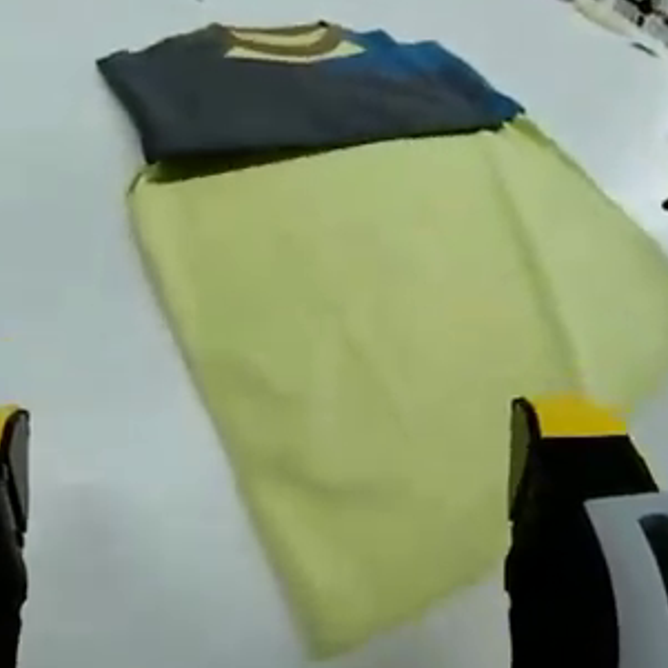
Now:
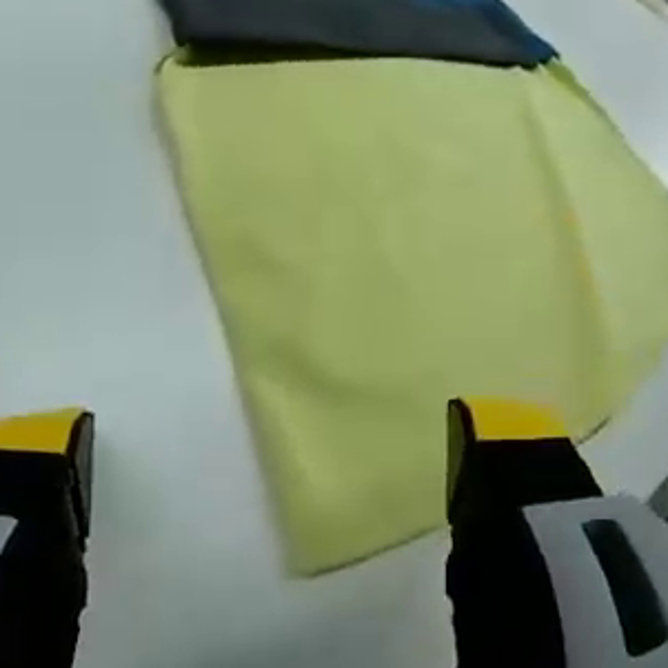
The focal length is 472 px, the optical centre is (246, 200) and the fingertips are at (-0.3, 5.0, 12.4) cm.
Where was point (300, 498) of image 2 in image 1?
[309, 594]
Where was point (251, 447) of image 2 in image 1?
[260, 550]
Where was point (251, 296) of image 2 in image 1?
[248, 417]
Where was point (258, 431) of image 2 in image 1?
[266, 539]
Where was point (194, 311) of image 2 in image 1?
[195, 437]
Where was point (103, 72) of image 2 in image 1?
[78, 194]
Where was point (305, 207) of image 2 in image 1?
[289, 322]
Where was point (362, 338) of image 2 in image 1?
[355, 442]
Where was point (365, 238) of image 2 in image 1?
[349, 343]
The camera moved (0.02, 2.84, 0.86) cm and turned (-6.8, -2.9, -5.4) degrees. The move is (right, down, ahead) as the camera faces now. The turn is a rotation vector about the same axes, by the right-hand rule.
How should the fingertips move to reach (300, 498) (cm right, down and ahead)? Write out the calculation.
In image 1: (309, 594)
Lens distortion: too large to triangulate
Depth: about 12.3 cm
Right of the camera: about 1.7 cm
Down from the camera: about 9.1 cm
From the fingertips = (right, down, depth) - fingertips = (1.7, 9.1, 12.3) - (-0.3, 5.0, 12.4) = (2.0, 4.1, -0.1) cm
Is that point where the fingertips would close? no
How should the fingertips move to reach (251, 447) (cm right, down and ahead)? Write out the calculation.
In image 1: (260, 550)
Lens distortion: too large to triangulate
Depth: about 13.2 cm
Right of the camera: about 0.2 cm
Down from the camera: about 7.7 cm
From the fingertips = (right, down, depth) - fingertips = (0.2, 7.7, 13.2) - (-0.3, 5.0, 12.4) = (0.5, 2.7, 0.8) cm
Is that point where the fingertips would close? no
